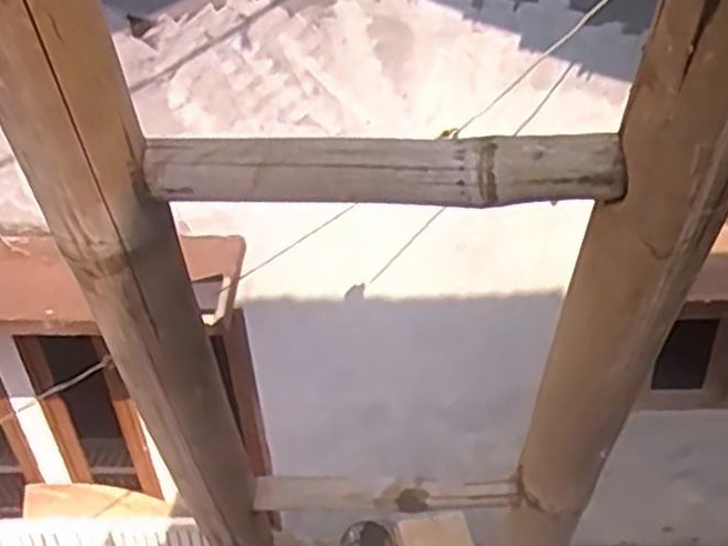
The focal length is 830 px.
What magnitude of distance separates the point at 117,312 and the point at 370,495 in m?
0.39

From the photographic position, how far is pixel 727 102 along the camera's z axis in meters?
0.36

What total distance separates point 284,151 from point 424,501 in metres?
0.47

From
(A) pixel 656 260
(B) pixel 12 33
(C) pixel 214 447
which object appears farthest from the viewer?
(C) pixel 214 447

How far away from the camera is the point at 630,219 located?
0.43m

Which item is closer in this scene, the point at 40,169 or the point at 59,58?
the point at 59,58

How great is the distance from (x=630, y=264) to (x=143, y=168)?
275mm

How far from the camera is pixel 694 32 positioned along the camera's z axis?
0.34m

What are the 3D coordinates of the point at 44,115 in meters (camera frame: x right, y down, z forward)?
(-0.151, -0.074, 0.399)

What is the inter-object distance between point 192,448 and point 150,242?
0.24 m

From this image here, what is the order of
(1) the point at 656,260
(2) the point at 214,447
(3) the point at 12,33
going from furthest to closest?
(2) the point at 214,447 → (1) the point at 656,260 → (3) the point at 12,33

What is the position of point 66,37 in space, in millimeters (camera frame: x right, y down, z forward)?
(-130, -103, 367)

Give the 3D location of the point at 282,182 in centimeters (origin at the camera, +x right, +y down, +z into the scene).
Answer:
(-4.4, -4.9, 45.5)

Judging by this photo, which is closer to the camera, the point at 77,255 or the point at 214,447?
the point at 77,255

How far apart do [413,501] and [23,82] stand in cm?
56.5

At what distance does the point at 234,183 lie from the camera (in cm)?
45.8

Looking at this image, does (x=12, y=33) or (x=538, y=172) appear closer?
(x=12, y=33)

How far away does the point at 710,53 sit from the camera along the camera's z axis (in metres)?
0.34

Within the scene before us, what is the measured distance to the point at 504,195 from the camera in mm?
441

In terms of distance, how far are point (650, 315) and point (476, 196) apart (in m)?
0.14

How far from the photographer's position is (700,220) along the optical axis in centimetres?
41.9

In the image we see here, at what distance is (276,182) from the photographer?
1.490ft

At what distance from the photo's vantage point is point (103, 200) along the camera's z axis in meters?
0.45
